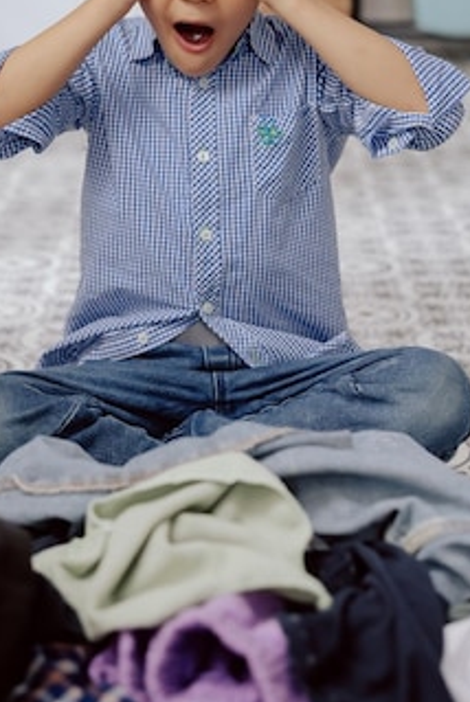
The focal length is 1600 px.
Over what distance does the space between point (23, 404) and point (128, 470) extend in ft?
0.66

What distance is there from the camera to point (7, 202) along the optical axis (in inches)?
100

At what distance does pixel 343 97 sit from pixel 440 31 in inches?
112

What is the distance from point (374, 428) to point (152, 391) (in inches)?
6.7

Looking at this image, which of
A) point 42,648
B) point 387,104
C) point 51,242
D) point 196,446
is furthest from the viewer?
point 51,242

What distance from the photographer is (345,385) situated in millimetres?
1223

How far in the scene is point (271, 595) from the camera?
87 centimetres

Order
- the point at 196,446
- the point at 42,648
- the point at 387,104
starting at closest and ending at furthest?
the point at 42,648 < the point at 196,446 < the point at 387,104

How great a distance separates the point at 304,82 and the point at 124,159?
0.15 metres

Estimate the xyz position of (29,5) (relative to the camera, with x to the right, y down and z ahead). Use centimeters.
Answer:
(-50, -83, 381)

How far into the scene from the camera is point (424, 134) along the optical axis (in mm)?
1218

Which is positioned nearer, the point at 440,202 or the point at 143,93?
the point at 143,93

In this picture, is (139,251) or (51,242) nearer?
(139,251)

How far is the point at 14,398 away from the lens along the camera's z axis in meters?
1.19

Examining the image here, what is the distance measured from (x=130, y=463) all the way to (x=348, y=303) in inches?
41.0

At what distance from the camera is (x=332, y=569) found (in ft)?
3.02

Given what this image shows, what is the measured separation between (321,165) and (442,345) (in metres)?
0.64

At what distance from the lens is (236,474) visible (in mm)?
935

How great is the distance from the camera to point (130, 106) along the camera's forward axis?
4.12 feet

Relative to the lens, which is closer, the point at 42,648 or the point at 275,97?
the point at 42,648

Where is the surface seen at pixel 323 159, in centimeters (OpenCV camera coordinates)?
(7, -15, 128)

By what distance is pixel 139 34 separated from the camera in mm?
1255

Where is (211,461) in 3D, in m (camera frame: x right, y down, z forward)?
(-0.01, 0.07, 0.95)
